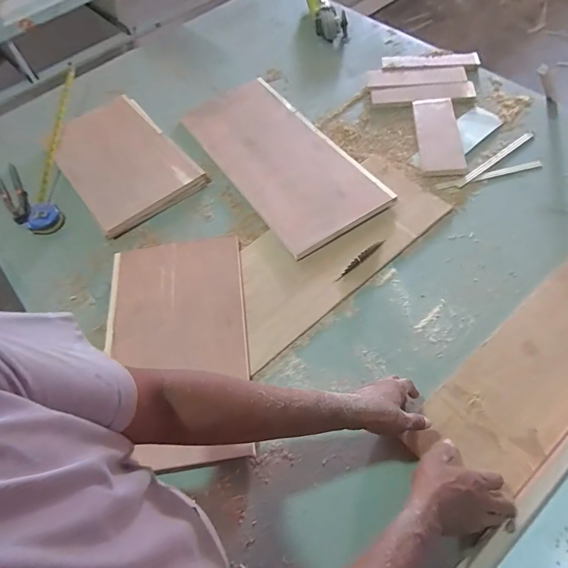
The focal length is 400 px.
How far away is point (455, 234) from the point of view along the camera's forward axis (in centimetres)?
80.1

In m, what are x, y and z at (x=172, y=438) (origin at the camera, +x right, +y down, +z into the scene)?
(-0.120, 0.166, 0.421)

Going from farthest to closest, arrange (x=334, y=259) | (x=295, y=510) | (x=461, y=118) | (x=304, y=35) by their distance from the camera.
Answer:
(x=304, y=35) → (x=461, y=118) → (x=334, y=259) → (x=295, y=510)

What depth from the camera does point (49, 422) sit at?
0.26 metres

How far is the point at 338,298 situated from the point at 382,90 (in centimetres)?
66.6

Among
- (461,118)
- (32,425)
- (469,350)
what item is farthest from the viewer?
(461,118)

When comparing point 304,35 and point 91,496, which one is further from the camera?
point 304,35

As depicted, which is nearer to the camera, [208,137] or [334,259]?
[334,259]

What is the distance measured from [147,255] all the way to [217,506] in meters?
0.51

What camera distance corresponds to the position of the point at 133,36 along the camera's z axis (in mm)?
2238

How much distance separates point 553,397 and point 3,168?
143.7 cm

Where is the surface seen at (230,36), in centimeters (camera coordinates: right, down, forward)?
(-18.7, -87.2, 146.3)

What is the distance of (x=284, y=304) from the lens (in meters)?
0.75

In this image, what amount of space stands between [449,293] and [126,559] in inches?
25.67

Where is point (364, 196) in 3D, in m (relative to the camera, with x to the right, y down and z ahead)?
(0.170, -0.182, 0.835)

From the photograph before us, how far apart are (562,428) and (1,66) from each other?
2.78 meters

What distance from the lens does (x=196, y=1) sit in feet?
7.62

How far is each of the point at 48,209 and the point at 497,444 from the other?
3.441 feet

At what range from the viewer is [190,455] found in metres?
0.60

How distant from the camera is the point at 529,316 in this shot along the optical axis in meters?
0.69

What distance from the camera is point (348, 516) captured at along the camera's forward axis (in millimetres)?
544

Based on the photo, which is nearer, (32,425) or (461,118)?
(32,425)

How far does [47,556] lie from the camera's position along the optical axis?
0.677 ft
